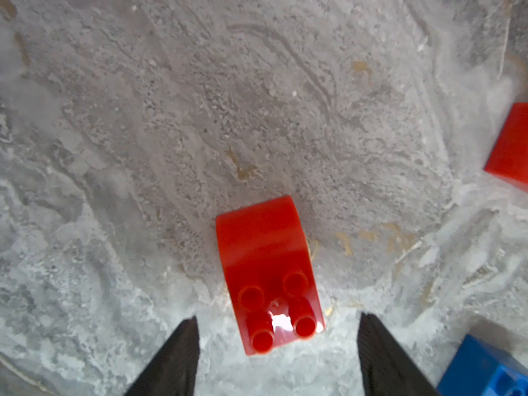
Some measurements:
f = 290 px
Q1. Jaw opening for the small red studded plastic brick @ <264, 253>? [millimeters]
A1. roughly 30 millimeters

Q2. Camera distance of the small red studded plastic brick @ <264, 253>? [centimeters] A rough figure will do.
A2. 10 centimeters, roughly.

